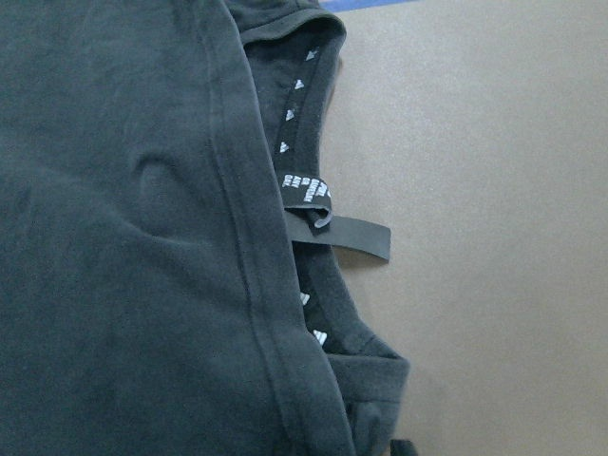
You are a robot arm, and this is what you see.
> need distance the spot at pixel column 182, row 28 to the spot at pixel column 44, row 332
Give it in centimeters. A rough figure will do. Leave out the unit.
17
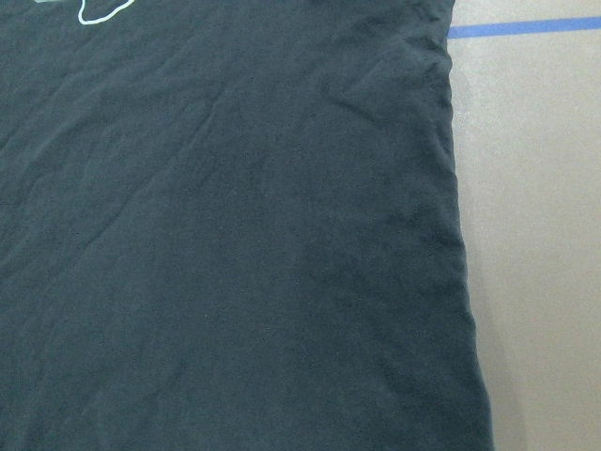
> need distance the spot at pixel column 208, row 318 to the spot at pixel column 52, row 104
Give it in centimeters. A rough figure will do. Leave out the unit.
22
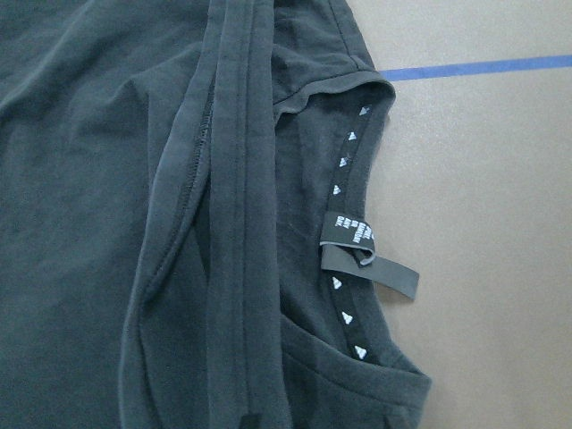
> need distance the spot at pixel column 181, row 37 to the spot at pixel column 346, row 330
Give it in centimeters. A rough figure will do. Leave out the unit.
23
